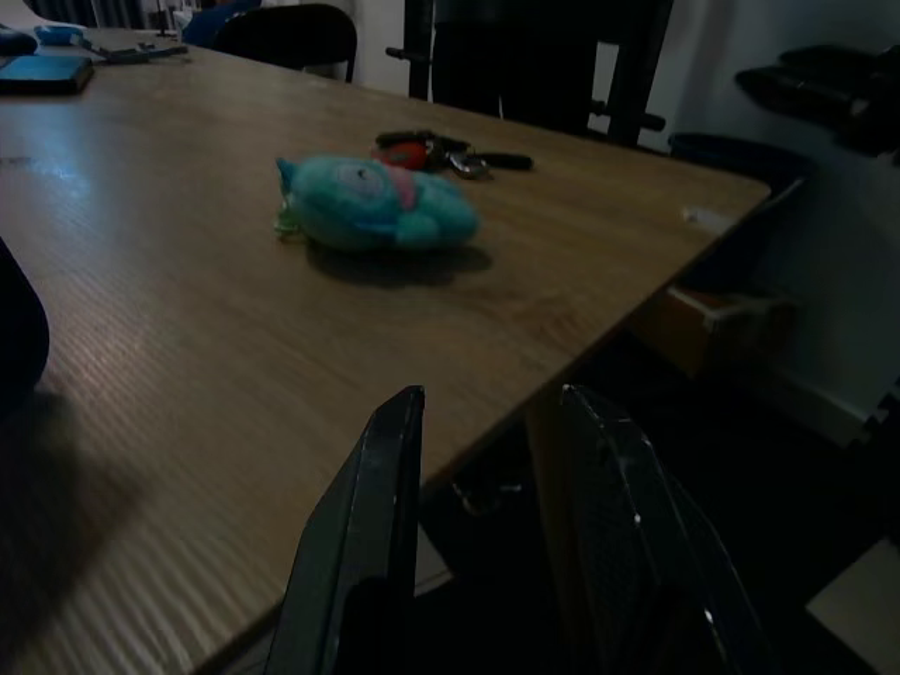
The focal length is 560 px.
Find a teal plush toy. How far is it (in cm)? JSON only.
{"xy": [352, 204], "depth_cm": 27.7}
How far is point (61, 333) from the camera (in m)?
0.231
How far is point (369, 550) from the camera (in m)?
0.068
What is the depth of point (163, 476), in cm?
17.6
